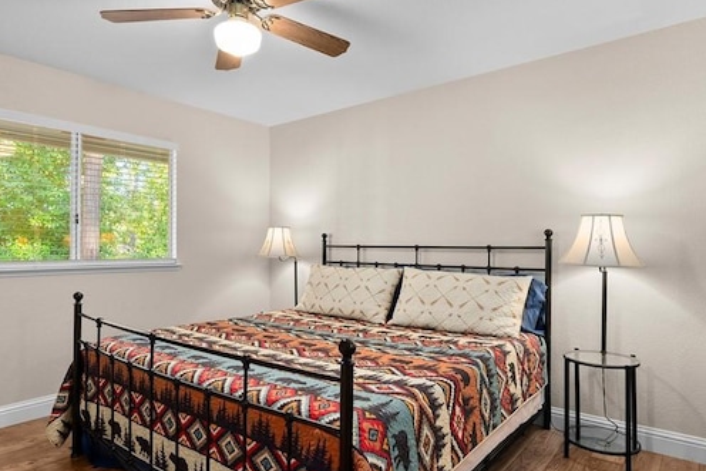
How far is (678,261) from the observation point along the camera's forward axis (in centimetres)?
277

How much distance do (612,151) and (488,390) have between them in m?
1.79

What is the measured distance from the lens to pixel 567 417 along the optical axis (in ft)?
8.86

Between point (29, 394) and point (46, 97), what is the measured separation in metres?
2.15

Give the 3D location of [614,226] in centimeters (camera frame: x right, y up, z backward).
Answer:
(152, 5, -274)

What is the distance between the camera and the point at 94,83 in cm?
351

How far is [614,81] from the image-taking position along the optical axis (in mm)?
3011

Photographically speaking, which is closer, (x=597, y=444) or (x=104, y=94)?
(x=597, y=444)

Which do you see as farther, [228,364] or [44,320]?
[44,320]

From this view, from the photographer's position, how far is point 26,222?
3.16m

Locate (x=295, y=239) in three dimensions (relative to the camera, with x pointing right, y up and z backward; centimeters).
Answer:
(-60, -5, -473)

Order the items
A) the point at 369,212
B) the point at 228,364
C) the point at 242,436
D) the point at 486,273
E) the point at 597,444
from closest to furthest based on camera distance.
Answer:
the point at 242,436 < the point at 228,364 < the point at 597,444 < the point at 486,273 < the point at 369,212

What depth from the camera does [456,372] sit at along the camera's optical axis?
2.05 metres

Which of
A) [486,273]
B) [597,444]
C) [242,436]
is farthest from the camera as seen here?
[486,273]

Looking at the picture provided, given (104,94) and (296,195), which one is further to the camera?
(296,195)

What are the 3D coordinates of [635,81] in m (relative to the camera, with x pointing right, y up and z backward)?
(1.75, 0.95, -2.94)

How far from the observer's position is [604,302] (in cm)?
281

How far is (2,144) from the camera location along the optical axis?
305 centimetres

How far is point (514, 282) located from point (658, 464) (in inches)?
49.2

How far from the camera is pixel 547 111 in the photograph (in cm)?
326

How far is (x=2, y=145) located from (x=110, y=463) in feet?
7.40

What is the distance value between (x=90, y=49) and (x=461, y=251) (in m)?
3.00

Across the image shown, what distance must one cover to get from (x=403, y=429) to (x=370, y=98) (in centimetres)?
314
